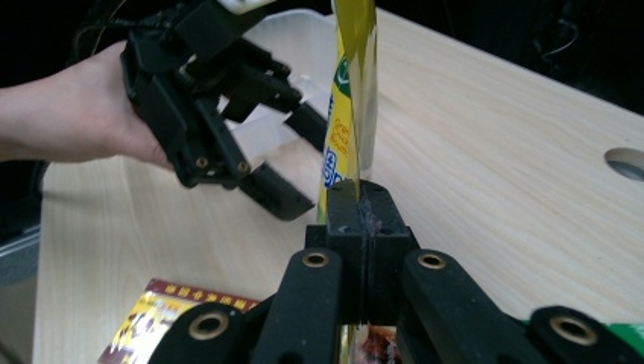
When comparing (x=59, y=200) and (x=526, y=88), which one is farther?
(x=526, y=88)

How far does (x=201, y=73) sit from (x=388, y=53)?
409 millimetres

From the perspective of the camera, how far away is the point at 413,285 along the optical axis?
6.5 centimetres

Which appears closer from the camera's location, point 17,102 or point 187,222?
point 17,102

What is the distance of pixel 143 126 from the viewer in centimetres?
19.8

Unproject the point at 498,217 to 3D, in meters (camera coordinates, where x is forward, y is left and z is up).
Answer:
(0.284, -0.153, -0.031)

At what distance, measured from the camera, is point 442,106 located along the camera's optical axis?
0.41 meters

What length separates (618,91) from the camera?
131.8cm

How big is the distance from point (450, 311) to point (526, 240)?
0.26 m

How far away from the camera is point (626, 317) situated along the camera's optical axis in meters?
0.22

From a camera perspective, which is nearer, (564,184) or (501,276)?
(501,276)

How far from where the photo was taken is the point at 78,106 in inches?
7.67

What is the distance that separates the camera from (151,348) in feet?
0.67

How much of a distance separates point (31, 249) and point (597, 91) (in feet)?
7.45

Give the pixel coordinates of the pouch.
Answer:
(351,91)

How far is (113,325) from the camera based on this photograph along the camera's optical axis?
243 millimetres

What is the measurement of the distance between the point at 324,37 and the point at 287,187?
0.936 ft

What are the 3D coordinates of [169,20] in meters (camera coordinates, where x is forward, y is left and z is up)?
(0.164, 0.076, 0.081)
